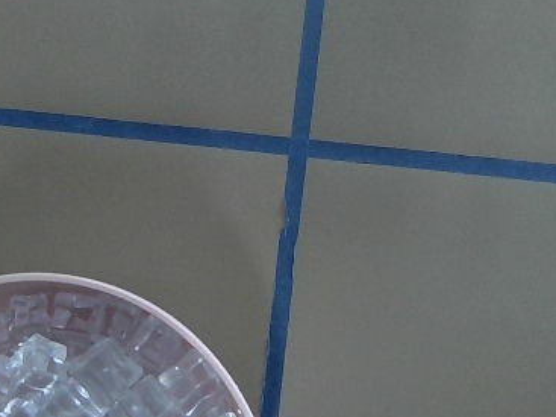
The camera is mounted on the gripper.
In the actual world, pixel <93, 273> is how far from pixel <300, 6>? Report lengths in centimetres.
18.9 centimetres.
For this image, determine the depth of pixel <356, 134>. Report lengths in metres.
0.389 metres.
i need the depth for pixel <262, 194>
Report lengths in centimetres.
38.8 centimetres.
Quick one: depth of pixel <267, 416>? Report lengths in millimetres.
391 millimetres.
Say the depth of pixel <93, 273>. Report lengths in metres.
0.387 metres.
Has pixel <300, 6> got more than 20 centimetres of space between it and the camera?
Yep.
